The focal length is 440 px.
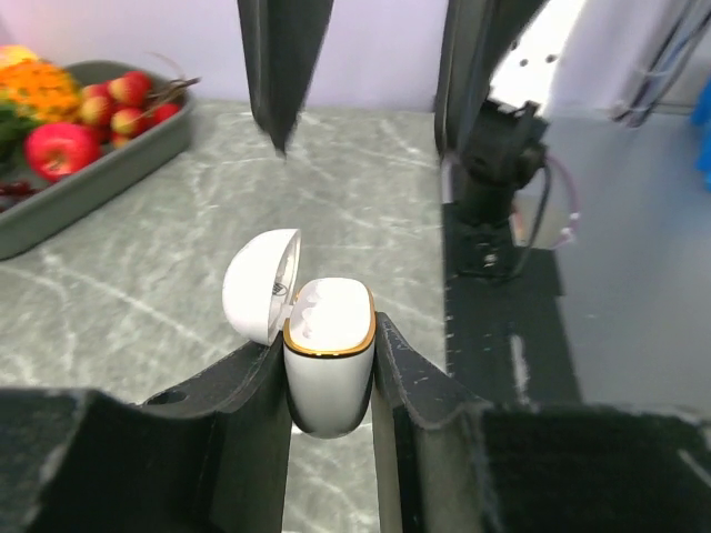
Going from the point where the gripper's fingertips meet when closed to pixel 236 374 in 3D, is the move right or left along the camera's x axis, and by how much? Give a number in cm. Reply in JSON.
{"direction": "left", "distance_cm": 1.9}

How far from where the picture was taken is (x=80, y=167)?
51.7cm

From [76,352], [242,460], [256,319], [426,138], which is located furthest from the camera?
[426,138]

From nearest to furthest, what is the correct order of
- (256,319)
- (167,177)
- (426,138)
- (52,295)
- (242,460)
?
(242,460) → (256,319) → (52,295) → (167,177) → (426,138)

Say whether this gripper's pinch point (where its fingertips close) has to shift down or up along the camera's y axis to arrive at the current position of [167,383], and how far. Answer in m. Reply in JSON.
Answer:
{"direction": "down", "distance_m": 0.084}

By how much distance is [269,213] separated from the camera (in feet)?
1.743

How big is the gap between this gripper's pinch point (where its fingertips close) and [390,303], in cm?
29.8

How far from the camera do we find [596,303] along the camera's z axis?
0.444 meters

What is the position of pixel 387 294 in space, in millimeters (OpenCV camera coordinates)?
(34, 26, 451)

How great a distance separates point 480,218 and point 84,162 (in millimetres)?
474

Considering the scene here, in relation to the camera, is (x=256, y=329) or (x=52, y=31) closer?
(x=256, y=329)

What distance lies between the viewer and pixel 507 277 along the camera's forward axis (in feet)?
1.503

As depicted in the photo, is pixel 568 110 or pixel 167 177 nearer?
pixel 167 177

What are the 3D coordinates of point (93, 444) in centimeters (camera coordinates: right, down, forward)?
(-2.3, 1.5, 3.8)

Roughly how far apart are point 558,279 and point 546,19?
0.819ft

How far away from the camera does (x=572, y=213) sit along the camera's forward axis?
52.8 centimetres

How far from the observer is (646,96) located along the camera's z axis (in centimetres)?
63.6

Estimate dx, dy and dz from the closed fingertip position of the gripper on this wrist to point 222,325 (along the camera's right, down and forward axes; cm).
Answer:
(-12.2, 3.8, 27.5)

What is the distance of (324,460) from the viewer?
13.48 inches

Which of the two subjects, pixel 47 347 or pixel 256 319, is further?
pixel 47 347

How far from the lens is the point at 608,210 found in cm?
53.9

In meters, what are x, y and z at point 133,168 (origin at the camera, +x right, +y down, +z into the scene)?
(-0.275, -0.126, 0.539)

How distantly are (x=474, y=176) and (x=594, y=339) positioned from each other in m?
0.201

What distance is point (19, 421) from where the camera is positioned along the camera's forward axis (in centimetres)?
3.3

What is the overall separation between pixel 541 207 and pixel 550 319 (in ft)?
0.397

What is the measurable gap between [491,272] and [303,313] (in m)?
0.381

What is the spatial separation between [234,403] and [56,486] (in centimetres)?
4.3
